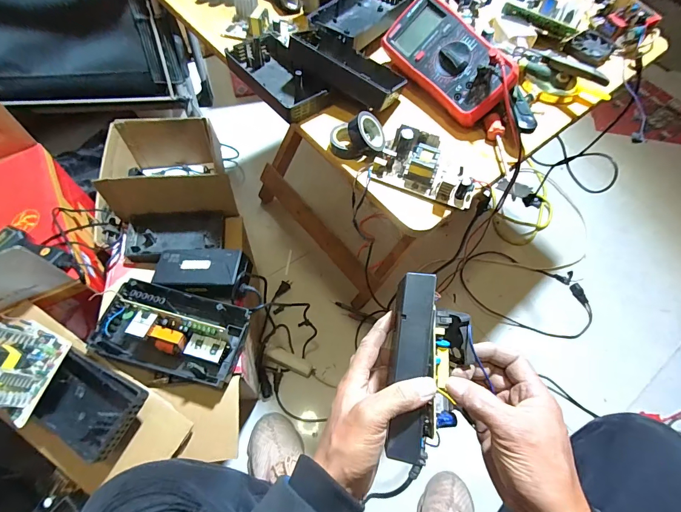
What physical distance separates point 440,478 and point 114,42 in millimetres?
1239

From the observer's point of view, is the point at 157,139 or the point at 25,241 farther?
the point at 157,139

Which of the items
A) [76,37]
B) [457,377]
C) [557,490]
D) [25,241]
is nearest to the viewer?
[557,490]

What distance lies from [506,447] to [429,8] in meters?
0.518

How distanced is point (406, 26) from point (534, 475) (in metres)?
0.531

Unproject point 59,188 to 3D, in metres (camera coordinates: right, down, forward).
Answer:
(-0.606, -0.144, 0.744)

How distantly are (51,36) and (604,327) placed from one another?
5.189 feet

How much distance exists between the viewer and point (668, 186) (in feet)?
3.880

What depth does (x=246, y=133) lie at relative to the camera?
4.188ft

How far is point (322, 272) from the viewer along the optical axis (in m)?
0.957

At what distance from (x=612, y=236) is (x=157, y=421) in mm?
1280

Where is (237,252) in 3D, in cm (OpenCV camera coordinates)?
(-17.8, -0.7, 59.5)

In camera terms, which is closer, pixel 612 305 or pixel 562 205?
pixel 612 305

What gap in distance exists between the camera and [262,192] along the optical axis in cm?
103.3

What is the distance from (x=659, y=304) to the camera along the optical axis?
973 millimetres

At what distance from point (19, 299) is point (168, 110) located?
0.782m

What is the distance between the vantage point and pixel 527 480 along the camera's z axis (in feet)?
0.852

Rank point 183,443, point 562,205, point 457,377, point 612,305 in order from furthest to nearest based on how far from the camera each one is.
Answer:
1. point 562,205
2. point 612,305
3. point 183,443
4. point 457,377

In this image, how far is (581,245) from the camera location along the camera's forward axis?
3.455 feet

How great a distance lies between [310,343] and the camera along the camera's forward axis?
0.882 m

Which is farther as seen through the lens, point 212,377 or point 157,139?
point 157,139

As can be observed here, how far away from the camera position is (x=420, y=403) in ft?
0.970

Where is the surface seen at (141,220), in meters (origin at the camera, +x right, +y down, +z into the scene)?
(-0.379, -0.068, 0.658)
